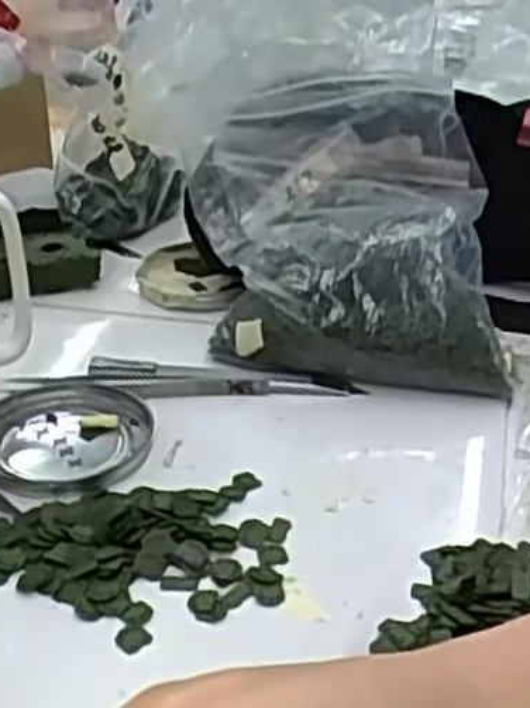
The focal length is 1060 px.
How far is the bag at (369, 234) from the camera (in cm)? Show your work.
Endpoints: (189, 199), (486, 199)
True span ~ 14.9 cm
Span in pixels = 486 - 189 = 297 px
Depth = focal length * true span / span in pixels = 1060 * 14.9 / 297 = 53.2 cm
